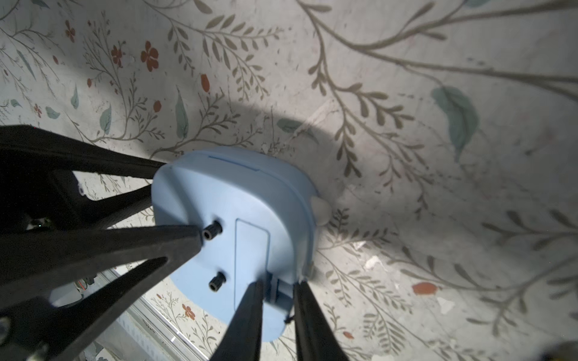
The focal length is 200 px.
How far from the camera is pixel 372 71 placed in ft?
0.28

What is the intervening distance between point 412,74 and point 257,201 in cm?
7.7

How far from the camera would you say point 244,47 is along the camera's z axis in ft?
0.34

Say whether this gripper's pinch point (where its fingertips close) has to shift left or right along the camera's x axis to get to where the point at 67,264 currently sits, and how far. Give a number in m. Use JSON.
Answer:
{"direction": "left", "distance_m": 0.073}

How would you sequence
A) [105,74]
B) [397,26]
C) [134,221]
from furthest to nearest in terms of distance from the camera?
[134,221] > [105,74] > [397,26]

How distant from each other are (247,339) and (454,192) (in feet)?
0.31

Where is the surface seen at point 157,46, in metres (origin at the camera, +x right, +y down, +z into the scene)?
(-0.078, -0.077, 0.128)

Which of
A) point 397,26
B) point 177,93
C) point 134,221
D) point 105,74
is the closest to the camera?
point 397,26

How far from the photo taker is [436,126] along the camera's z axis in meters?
0.08

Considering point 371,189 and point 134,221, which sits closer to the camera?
point 371,189

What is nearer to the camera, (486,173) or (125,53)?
(486,173)

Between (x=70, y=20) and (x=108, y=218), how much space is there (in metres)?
0.15

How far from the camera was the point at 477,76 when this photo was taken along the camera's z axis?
0.236 ft

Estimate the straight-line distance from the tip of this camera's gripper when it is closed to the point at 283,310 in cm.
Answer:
0.8

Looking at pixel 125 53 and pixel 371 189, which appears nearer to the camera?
pixel 371 189

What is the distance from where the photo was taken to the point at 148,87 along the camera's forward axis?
14.3cm

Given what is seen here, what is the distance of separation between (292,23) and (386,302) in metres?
0.14

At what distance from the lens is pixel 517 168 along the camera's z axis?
0.07m

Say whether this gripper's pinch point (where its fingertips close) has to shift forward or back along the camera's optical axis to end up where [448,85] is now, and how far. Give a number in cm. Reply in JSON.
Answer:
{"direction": "back", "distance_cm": 1.9}

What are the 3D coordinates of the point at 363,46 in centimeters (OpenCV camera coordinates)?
(3.4, -5.0, 8.3)

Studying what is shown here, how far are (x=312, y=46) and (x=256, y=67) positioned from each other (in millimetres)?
30

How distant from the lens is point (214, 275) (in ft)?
0.36

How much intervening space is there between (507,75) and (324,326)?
0.10 metres

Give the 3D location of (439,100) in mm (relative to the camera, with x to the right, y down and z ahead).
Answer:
(62, -28, 78)

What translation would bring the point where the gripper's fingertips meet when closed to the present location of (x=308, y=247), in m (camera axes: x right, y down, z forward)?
(0.013, -0.019, 0.003)

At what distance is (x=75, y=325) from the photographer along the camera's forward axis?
0.09 metres

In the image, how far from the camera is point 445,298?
0.327 ft
